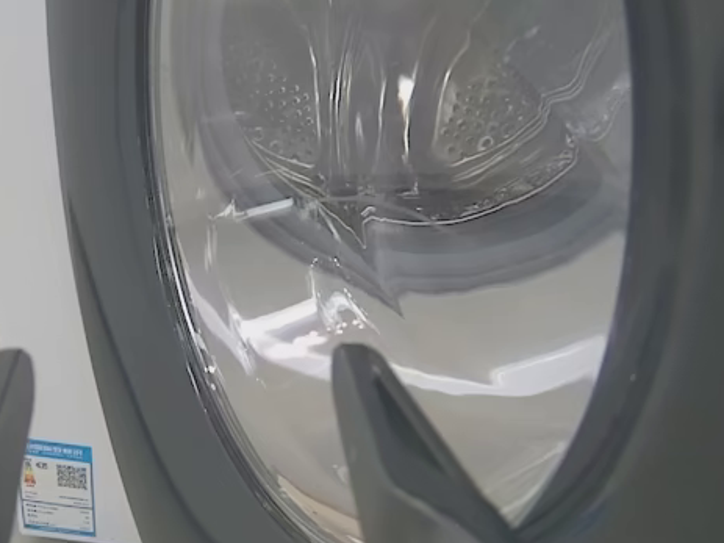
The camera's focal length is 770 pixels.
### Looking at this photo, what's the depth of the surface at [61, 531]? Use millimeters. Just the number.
630

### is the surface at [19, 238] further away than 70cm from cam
no

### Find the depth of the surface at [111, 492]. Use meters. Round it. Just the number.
0.61

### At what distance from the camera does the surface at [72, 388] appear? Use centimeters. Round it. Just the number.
56

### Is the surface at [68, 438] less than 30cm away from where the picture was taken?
no

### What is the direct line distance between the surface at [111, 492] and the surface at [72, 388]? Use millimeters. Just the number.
111

